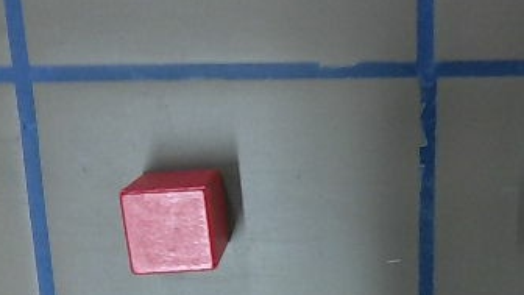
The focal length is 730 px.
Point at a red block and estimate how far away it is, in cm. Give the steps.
Position in the image: (177, 220)
Opposite edges: (123, 225), (228, 217)
Span in pixels = √((228 − 123)² + (225 − 217)²) = 105 px
Real span ≈ 6.3 cm
Depth = focal length × real span ÷ span in pixels = 730 × 6.3 ÷ 105 = 43.8 cm
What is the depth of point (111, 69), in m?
0.428
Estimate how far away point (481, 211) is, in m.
0.450
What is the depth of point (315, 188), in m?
0.448
